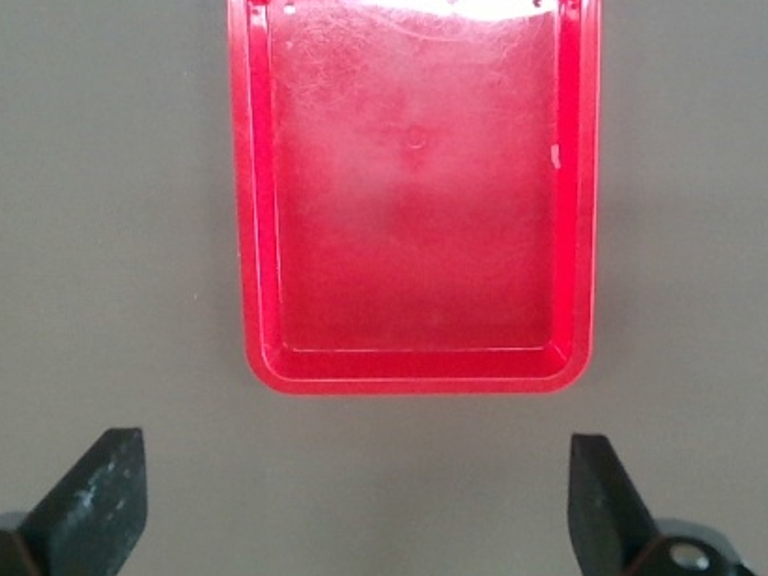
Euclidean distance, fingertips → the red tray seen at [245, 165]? 0.390 m
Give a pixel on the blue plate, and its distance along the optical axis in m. I can't answer that: there isn't a blue plate in the photo.
